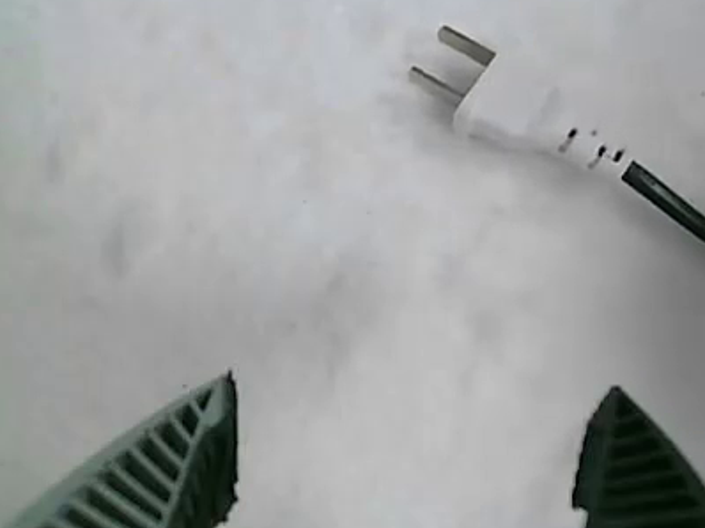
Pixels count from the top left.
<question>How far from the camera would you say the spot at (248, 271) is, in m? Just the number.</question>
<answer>0.164</answer>
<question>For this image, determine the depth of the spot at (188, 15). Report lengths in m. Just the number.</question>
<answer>0.173</answer>
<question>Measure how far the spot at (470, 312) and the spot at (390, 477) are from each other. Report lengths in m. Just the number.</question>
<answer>0.036</answer>
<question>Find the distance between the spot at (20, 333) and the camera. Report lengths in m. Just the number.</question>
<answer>0.159</answer>
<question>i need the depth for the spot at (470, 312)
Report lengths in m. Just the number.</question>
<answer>0.166</answer>
